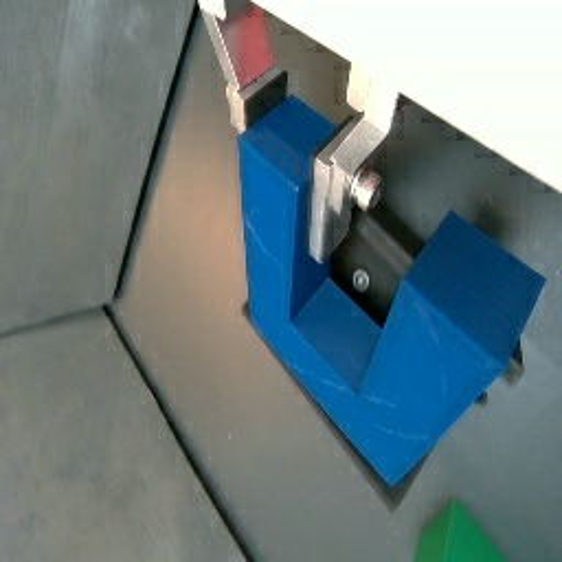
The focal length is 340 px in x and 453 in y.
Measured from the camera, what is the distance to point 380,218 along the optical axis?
0.17 metres

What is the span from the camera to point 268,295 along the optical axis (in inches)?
6.67

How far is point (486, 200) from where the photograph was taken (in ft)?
0.56

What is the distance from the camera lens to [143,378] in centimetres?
34.2

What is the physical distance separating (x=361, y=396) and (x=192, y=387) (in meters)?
0.20

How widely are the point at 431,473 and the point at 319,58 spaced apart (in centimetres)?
19.9

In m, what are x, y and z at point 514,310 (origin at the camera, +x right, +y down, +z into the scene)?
(0.067, 0.006, 0.094)

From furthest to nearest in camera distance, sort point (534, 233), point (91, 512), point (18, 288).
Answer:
point (18, 288) > point (91, 512) > point (534, 233)

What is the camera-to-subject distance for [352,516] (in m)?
0.23

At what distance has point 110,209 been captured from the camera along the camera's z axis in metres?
0.31

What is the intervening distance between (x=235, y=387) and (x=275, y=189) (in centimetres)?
17.7

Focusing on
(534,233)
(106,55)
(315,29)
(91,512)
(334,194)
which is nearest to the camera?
(315,29)

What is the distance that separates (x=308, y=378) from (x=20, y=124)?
0.919 feet

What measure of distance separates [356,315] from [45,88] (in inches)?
10.82

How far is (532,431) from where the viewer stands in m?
0.17

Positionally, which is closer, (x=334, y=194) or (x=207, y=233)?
(x=334, y=194)

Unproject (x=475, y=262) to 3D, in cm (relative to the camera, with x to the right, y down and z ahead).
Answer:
(6.0, -0.4, 10.2)

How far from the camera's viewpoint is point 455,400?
4.12 inches

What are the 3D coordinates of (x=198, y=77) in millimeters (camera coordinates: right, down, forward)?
(-60, -120, 268)

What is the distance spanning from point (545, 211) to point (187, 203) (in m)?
0.24

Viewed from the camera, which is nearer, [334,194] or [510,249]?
[334,194]

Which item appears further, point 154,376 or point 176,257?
point 154,376

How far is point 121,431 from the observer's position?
318 millimetres
